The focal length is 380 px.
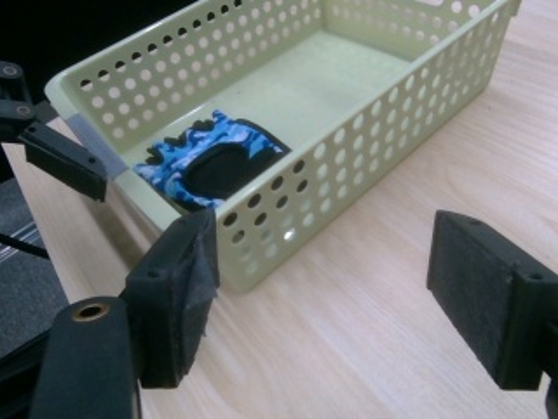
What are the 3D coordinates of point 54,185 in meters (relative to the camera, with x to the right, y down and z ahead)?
(-0.194, -0.021, 0.333)

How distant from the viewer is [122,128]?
332 mm

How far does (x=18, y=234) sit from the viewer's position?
3.856ft

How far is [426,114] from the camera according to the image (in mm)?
255

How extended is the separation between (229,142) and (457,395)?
8.49 inches

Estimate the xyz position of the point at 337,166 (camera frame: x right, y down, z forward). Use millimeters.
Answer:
(34, -25, 218)

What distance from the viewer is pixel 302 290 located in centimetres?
23.0

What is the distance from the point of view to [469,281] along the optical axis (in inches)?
3.28

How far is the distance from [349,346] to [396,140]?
0.442 ft

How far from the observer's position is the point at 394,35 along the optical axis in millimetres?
357

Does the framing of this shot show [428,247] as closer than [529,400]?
No

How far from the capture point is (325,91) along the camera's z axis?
1.129 ft

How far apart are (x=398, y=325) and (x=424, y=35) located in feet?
0.86

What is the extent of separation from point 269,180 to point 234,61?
230 mm

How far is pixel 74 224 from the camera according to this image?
0.30 m

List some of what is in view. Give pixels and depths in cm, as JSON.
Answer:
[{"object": "blue-patterned cloth", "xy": [211, 157], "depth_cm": 28.4}]

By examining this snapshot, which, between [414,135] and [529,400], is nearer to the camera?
[529,400]

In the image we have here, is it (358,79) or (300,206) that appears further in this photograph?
(358,79)
